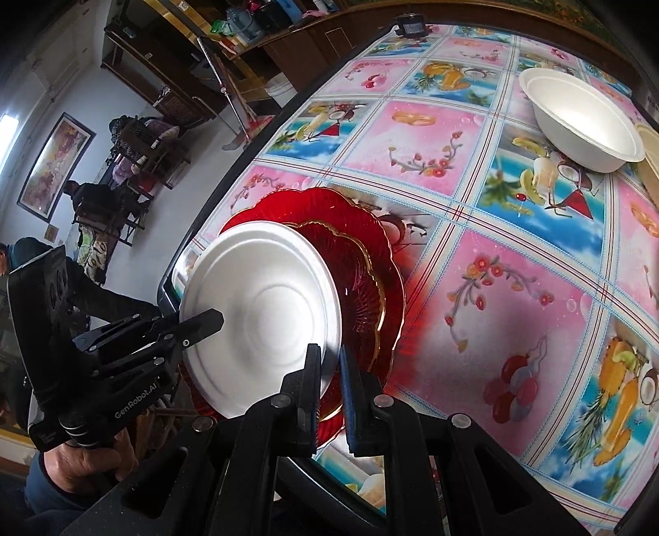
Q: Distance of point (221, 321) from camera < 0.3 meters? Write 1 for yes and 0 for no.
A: 1
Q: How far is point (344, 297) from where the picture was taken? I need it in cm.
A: 17.3 centimeters.
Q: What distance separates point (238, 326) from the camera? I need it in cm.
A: 19.0 centimeters.
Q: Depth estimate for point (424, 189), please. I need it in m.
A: 0.196 meters.
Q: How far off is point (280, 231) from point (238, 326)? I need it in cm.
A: 8.8 centimeters.
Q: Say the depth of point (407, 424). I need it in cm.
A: 6.5 centimeters.
